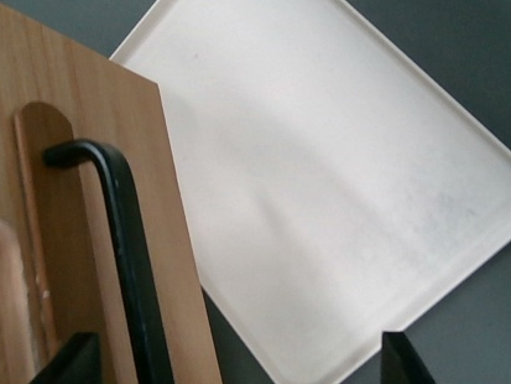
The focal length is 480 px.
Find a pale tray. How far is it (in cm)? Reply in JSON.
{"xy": [347, 192], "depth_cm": 40.4}
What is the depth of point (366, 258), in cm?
39.5
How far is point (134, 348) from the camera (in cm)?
15.4
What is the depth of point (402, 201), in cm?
38.7
